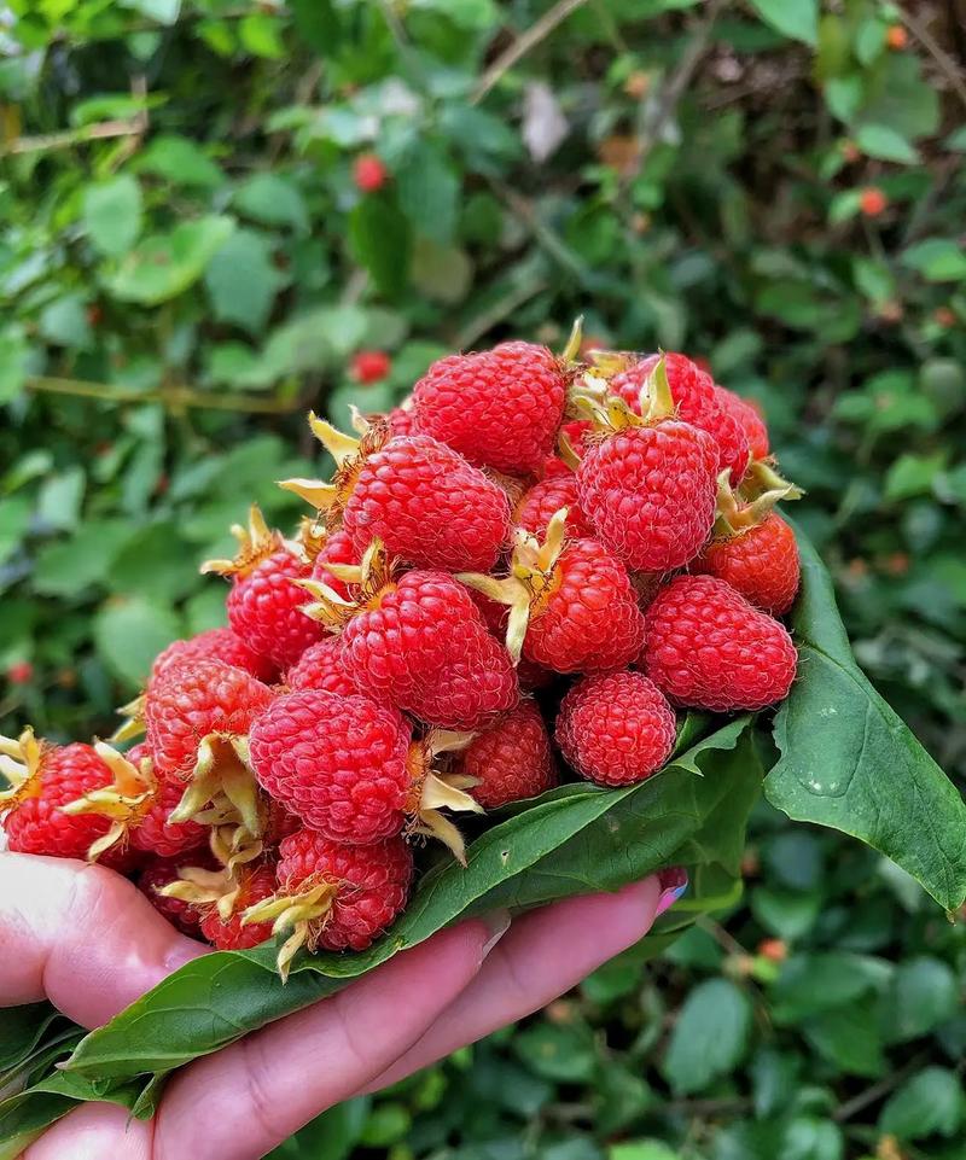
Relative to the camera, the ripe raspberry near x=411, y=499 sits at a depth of 0.16 m.
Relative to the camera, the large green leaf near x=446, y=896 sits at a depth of 0.17 m.
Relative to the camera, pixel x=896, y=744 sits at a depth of 0.17 m.
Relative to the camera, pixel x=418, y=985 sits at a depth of 0.17 m.
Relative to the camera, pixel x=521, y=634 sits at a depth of 0.17 m.
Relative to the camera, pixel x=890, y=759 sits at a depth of 0.17 m.
